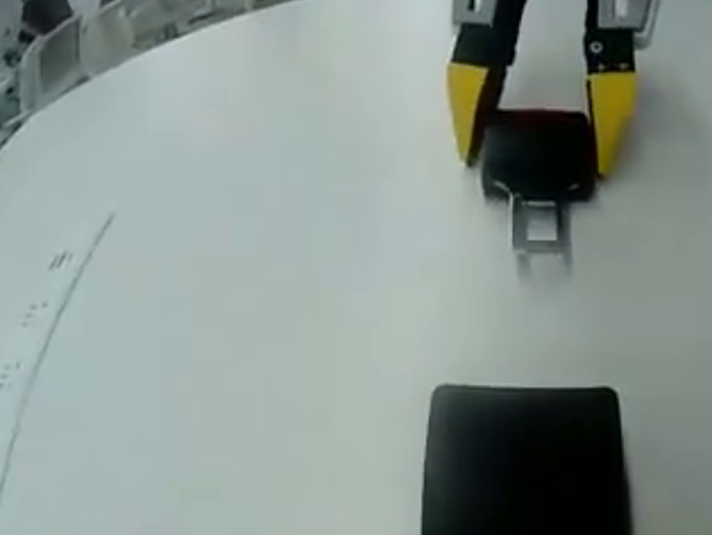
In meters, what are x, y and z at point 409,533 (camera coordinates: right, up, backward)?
(0.012, -0.081, -0.131)

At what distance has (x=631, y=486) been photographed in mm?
118

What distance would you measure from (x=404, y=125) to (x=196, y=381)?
187 mm

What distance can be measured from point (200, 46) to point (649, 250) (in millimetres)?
610

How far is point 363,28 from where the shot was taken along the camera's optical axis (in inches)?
17.51

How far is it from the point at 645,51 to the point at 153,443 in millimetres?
421

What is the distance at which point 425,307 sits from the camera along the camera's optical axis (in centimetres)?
18.8

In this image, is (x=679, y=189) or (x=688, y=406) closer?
(x=688, y=406)

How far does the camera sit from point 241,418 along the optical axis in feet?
0.58

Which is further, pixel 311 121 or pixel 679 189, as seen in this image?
pixel 311 121

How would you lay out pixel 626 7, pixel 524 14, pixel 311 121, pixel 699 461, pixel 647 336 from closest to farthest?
pixel 699 461
pixel 647 336
pixel 626 7
pixel 311 121
pixel 524 14

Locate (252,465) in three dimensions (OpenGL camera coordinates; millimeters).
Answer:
(-41, -69, -163)

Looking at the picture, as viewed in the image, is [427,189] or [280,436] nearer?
[280,436]

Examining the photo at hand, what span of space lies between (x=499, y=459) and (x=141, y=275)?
22.9 centimetres

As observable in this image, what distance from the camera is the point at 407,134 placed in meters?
0.28

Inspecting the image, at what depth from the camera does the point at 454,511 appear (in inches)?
3.87

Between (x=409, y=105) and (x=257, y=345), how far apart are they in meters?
0.19

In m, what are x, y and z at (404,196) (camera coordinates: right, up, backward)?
(0.023, 0.036, -0.239)

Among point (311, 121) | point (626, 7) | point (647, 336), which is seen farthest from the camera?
point (311, 121)

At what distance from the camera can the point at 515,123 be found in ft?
0.68

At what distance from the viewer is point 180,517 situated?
157 millimetres

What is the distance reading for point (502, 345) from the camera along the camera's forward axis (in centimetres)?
16.6

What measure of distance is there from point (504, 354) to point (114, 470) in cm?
17.4
